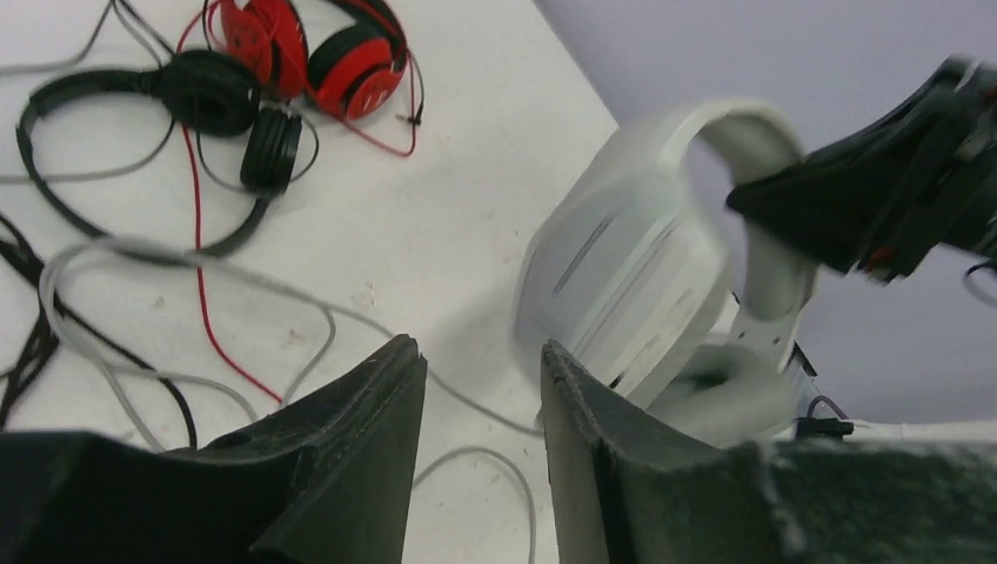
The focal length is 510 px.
Work out how far the gripper fingertips are from the red headphones at (350,73). In cm, please. Number only.
Answer: 37.4
Compute the depth of the black headphones at (206,88) in camera coordinates. In cm, please. Number only.
Answer: 37.8
Quick one: is the black headphones at (206,88) leftward of the tool tip? (Y/N)
Answer: Y.
